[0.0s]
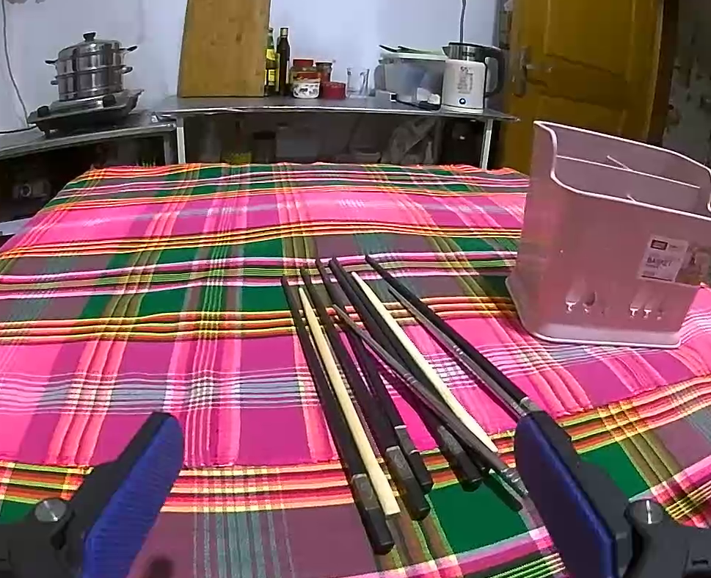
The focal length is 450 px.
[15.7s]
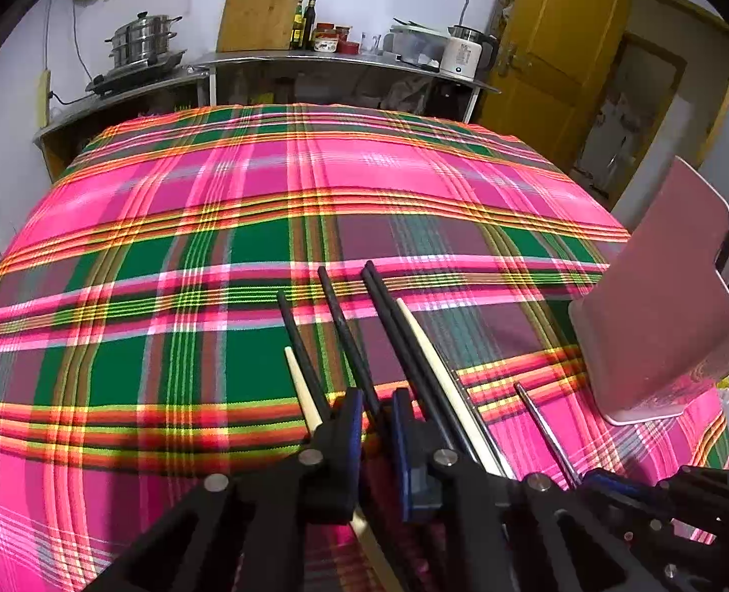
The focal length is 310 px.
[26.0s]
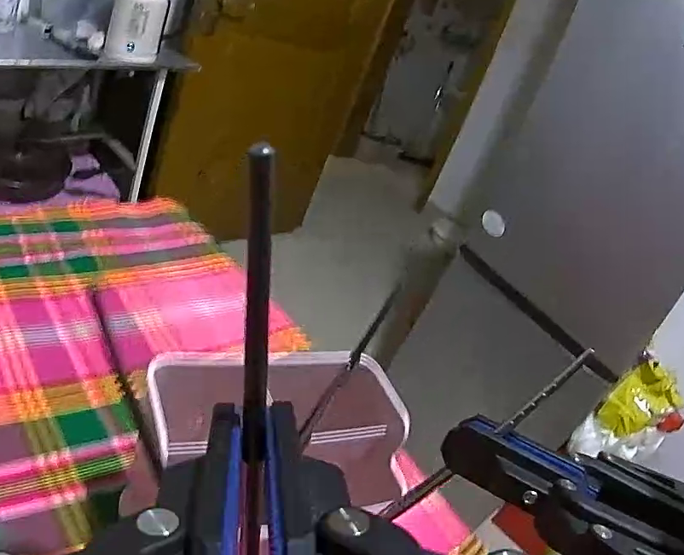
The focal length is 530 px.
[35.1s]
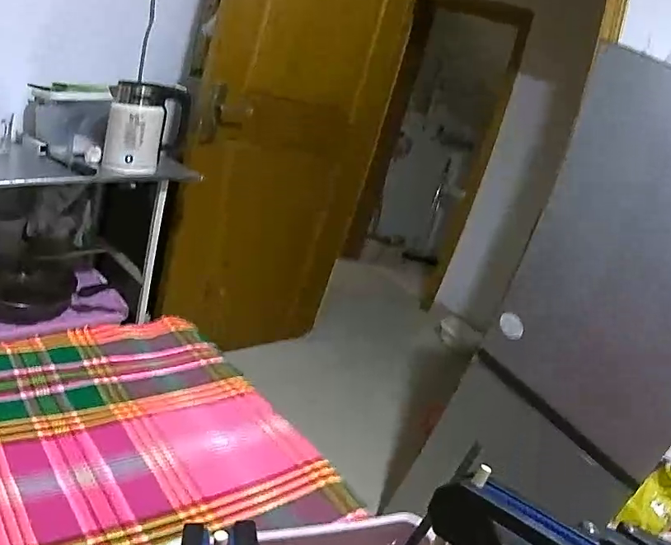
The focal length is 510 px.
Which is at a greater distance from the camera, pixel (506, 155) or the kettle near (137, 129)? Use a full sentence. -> Of pixel (506, 155) and the kettle near (137, 129), the one with the larger depth is pixel (506, 155).
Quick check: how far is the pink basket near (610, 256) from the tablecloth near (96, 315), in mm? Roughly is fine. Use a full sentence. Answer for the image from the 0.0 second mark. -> Between the pink basket near (610, 256) and the tablecloth near (96, 315), the distance is 362 mm.
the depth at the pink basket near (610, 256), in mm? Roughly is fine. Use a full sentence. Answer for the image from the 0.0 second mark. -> The pink basket near (610, 256) is at a depth of 270 mm.
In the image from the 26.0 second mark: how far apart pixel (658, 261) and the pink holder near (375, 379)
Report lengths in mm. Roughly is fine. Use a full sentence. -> Measured in 3D, the distance from pixel (658, 261) to the pink holder near (375, 379) is 859 mm.
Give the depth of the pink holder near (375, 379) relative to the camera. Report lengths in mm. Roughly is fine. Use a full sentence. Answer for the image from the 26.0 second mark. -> The pink holder near (375, 379) lies at roughly 332 mm from the camera.
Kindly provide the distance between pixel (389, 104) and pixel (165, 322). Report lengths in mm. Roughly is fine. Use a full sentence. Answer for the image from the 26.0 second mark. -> Taking depth into account, pixel (389, 104) and pixel (165, 322) are 3464 mm apart.
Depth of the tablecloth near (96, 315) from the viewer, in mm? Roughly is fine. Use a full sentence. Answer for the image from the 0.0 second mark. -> Along the camera's viewing axis, the tablecloth near (96, 315) is 290 mm out.
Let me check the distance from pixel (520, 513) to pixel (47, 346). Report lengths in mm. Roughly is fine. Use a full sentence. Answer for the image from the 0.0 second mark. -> Going straight from pixel (520, 513) to pixel (47, 346) covers 300 mm.
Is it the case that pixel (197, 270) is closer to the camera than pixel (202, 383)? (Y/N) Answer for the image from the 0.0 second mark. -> N.
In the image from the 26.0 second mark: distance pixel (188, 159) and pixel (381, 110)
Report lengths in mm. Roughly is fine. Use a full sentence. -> As the crow flies, pixel (188, 159) to pixel (381, 110) is 2303 mm.
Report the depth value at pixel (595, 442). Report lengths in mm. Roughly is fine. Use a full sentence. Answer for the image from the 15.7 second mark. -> Along the camera's viewing axis, pixel (595, 442) is 121 mm out.
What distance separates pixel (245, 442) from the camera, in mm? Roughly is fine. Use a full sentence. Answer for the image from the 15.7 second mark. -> The distance between the lens and pixel (245, 442) is 105 mm.
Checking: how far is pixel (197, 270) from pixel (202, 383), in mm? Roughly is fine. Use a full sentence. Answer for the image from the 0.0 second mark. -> The actual distance between pixel (197, 270) and pixel (202, 383) is close to 137 mm.
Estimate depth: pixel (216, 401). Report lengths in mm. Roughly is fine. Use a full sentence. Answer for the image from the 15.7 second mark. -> The depth of pixel (216, 401) is 112 mm.
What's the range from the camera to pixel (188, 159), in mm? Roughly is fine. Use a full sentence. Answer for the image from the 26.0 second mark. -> Pixel (188, 159) has a depth from the camera of 1626 mm.
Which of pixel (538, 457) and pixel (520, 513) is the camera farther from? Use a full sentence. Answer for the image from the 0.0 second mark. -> Ranking pixel (538, 457) and pixel (520, 513) by depth, the farther comes out as pixel (520, 513).
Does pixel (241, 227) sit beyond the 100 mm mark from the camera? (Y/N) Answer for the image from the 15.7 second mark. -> Y.
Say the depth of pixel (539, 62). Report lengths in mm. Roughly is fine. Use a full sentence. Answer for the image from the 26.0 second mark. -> The scene depth at pixel (539, 62) is 2537 mm.
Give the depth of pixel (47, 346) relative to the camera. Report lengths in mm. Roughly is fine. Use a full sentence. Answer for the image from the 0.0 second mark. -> From the lens, pixel (47, 346) is about 253 mm away.
